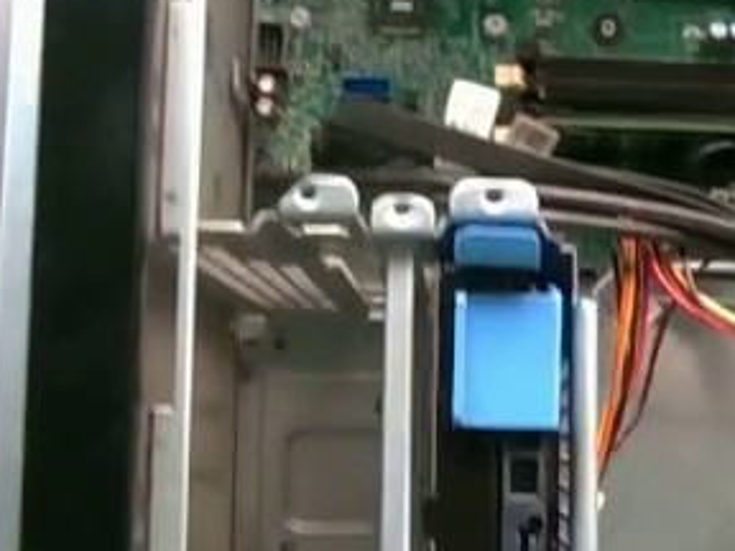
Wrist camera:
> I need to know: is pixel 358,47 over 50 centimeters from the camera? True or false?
False.
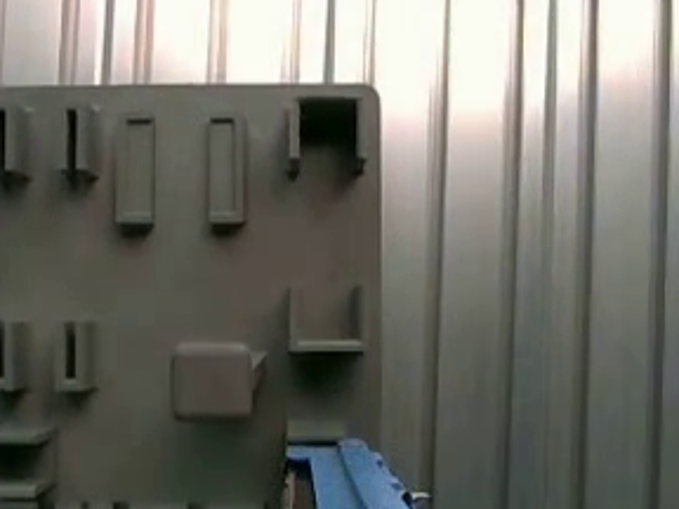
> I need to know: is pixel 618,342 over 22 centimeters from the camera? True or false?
True.
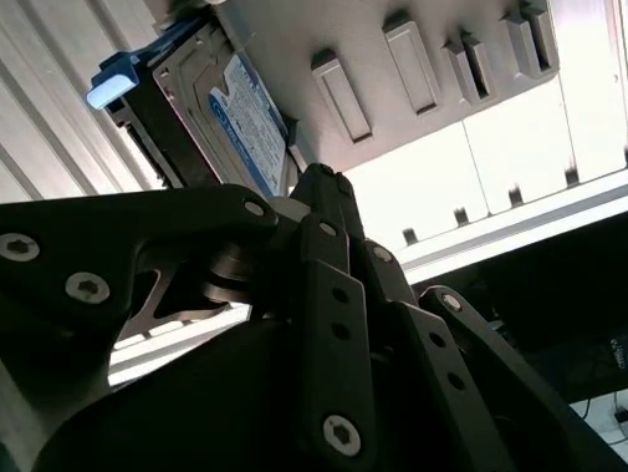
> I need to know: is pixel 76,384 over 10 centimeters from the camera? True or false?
False.
